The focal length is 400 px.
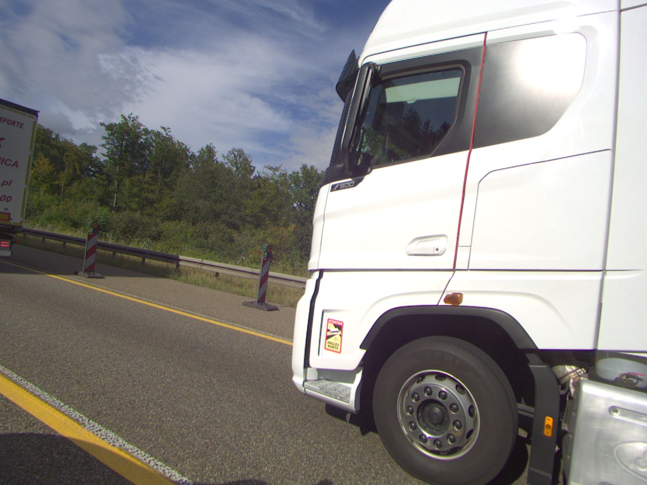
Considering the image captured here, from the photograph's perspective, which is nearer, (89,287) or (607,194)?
(607,194)

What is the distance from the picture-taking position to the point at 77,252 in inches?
666

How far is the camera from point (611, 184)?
230 centimetres

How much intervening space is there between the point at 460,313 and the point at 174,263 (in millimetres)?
12555

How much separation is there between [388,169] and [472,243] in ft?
2.74

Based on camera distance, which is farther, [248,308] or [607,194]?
[248,308]

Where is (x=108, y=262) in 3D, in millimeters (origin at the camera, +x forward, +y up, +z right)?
(15401, -726, -8188)

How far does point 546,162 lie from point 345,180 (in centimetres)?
140

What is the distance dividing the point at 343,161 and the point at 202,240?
2523cm

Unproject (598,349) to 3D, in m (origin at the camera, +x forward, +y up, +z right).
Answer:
(2.24, -0.59, 1.58)

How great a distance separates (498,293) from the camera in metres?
2.56

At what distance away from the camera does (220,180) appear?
74225 millimetres

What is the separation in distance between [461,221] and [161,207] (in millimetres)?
77290

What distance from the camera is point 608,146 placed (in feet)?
7.63

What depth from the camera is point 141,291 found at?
981cm

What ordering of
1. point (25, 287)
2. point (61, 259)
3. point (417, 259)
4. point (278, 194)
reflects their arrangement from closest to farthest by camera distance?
point (417, 259) < point (25, 287) < point (61, 259) < point (278, 194)

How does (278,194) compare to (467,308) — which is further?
(278,194)

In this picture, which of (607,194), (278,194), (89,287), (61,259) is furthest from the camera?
(278,194)

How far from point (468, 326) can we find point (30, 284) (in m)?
9.44

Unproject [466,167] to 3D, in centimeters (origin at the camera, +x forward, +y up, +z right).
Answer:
(276, 50, 99)

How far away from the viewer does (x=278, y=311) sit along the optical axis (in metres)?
9.47

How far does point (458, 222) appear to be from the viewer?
2.76 metres

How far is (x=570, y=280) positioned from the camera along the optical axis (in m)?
2.38
